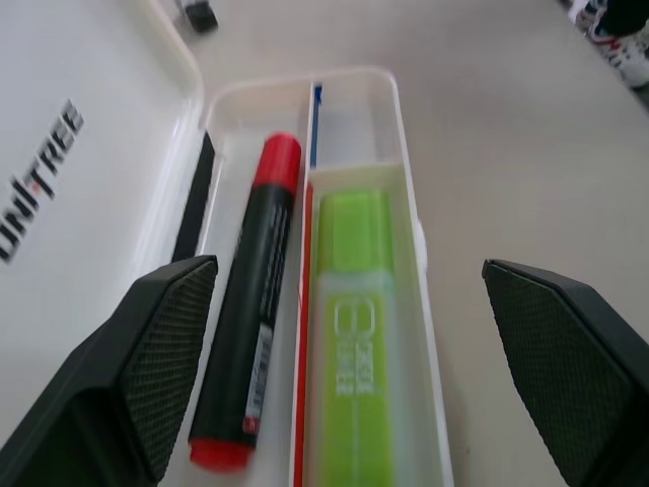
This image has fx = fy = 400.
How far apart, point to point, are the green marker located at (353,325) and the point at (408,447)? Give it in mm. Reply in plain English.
The estimated distance from the point at (408,447) to the green marker located at (353,325) is 36mm.

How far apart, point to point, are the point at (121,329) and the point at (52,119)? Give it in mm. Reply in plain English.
The estimated distance from the point at (52,119) to the point at (121,329) is 82mm.

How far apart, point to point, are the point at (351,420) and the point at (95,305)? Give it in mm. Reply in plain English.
The estimated distance from the point at (95,305) to the point at (351,420) is 75mm.

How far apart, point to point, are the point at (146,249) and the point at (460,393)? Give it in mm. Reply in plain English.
The estimated distance from the point at (460,393) to the point at (146,249) is 106mm.

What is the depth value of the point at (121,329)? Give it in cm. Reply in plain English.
From where the picture was taken, the point at (121,329) is about 6.3cm away.

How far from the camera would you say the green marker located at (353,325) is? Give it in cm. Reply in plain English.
The green marker located at (353,325) sits 12.0cm from the camera.

